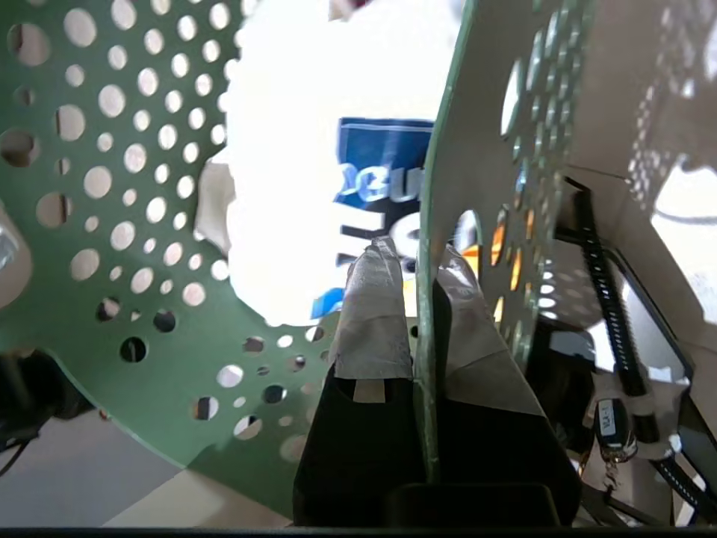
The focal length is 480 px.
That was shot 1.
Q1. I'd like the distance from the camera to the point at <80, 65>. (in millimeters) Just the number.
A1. 196

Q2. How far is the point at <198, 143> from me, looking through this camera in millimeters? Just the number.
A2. 253

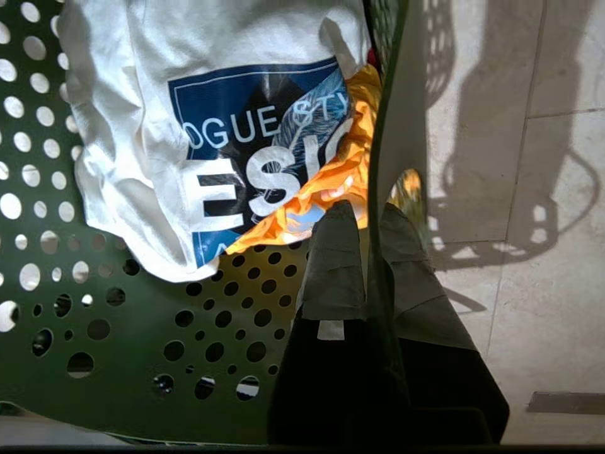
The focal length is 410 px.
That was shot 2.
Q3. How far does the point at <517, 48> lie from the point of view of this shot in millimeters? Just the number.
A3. 350

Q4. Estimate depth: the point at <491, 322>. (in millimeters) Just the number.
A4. 689

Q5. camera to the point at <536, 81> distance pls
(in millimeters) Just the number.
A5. 370

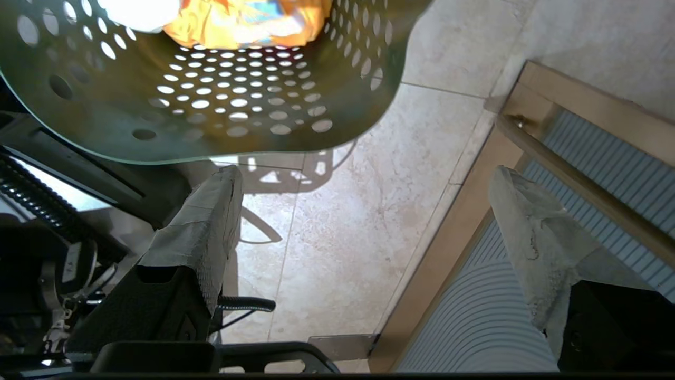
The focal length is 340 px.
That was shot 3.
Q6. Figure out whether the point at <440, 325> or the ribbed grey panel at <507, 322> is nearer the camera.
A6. ribbed grey panel at <507, 322>

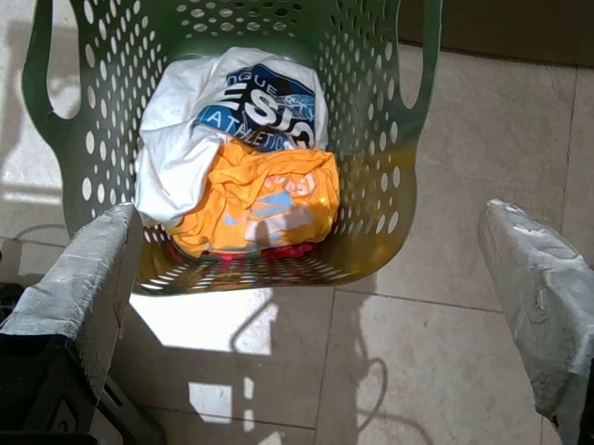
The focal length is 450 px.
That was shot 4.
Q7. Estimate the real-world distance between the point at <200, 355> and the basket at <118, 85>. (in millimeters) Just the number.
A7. 375

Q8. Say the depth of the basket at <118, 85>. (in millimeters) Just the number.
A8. 443

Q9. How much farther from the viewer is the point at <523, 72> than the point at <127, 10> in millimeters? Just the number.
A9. 240

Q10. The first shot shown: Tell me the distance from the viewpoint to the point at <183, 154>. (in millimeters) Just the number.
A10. 246

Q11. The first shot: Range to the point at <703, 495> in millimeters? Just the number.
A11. 494

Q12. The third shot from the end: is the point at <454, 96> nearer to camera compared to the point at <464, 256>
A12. yes

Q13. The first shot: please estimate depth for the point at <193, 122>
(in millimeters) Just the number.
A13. 247

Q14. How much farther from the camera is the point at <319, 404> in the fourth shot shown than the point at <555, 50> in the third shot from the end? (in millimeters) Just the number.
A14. 297

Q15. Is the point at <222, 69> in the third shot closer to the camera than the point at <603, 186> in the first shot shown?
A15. yes

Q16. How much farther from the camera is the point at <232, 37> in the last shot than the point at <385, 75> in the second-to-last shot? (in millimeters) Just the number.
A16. 337

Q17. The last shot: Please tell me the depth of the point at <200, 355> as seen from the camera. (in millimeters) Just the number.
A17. 628

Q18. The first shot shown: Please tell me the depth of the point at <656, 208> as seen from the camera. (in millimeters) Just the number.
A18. 670

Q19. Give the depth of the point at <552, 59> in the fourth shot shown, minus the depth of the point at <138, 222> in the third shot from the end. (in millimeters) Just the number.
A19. 441

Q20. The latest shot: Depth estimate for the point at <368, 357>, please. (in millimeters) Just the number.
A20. 654

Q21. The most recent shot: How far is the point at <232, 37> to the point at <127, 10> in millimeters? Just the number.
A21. 196

